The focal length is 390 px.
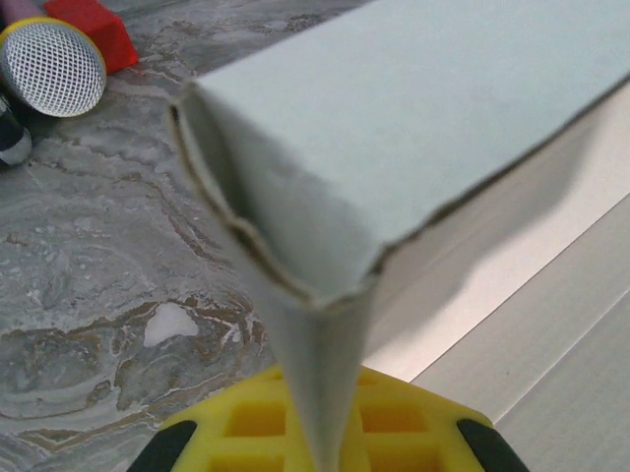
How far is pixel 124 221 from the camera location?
18.8 cm

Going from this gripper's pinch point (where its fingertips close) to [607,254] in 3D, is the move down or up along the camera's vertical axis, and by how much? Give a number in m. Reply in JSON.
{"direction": "up", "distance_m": 0.027}

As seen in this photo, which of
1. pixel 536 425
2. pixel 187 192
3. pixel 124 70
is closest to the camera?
pixel 536 425

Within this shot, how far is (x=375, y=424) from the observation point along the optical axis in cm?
7.0

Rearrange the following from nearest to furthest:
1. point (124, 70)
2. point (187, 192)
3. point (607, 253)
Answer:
point (607, 253) < point (187, 192) < point (124, 70)

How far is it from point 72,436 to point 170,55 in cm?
24.1

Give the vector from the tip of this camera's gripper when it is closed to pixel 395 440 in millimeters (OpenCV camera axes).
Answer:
(10, -4, -35)

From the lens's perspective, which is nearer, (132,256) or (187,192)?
(132,256)

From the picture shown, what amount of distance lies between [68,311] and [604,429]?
0.209m

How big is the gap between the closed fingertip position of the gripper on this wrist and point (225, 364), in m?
0.067

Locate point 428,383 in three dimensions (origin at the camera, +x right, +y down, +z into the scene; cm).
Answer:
(4.0, 5.4, 14.1)

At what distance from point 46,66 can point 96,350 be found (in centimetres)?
15.2

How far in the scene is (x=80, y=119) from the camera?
234mm

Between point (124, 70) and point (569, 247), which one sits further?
point (124, 70)

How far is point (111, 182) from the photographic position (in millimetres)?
204

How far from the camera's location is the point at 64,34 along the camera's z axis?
0.673 ft

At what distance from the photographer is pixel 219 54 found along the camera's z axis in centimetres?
26.8

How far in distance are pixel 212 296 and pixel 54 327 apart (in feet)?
0.216

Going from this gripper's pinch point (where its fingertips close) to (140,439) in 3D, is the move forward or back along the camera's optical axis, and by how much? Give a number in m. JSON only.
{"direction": "forward", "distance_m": 0.041}

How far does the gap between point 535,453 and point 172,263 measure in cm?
15.8

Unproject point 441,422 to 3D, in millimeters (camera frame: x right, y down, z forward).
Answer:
(20, 30, 62)

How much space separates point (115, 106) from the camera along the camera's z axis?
240mm

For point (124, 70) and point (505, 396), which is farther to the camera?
point (124, 70)

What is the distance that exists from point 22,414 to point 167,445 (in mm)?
125

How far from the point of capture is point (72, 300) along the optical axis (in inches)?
6.51

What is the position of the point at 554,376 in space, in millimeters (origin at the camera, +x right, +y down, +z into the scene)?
(86, 51, 139)

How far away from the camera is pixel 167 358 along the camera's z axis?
149 mm
